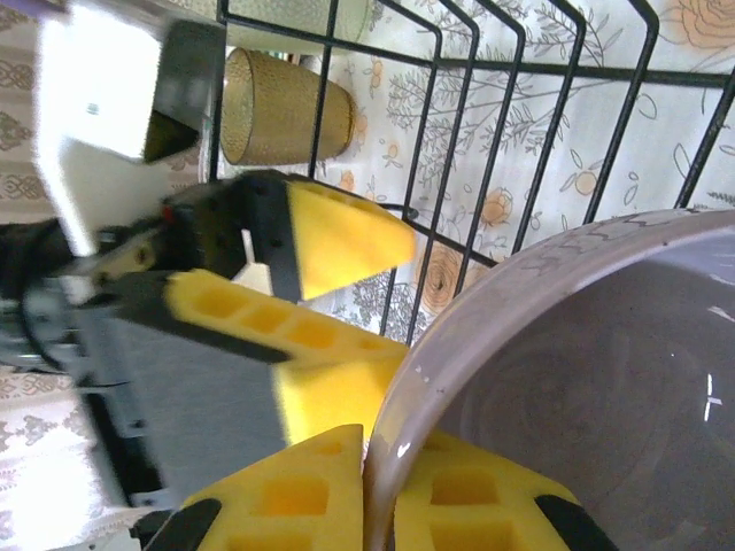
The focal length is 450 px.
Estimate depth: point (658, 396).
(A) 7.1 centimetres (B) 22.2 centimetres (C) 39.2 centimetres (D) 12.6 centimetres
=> (D) 12.6 centimetres
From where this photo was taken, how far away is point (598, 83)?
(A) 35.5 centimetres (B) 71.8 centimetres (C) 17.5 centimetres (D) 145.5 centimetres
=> (C) 17.5 centimetres
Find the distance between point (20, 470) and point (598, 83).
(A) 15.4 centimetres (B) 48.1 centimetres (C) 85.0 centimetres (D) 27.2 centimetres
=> (C) 85.0 centimetres
